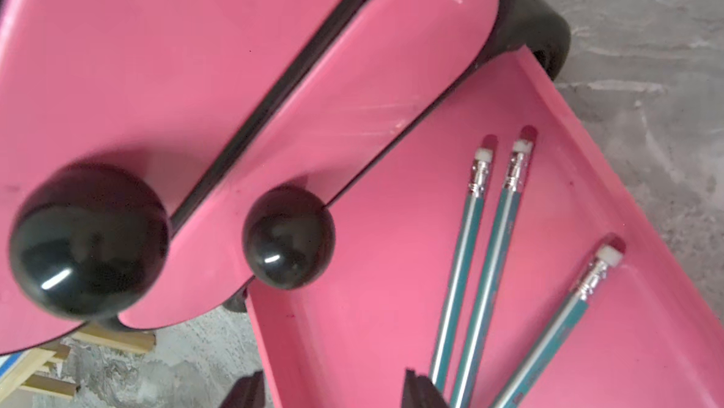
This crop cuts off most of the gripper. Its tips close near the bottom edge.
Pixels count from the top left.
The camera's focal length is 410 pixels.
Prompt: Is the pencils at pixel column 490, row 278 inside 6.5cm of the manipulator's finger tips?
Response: no

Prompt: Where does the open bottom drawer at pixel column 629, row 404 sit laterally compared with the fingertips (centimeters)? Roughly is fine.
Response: 10cm right

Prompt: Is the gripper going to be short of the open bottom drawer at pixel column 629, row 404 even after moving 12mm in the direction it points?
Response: yes

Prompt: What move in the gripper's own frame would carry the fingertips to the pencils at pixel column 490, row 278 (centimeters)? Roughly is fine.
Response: 6cm right, then 3cm down, then 7cm forward

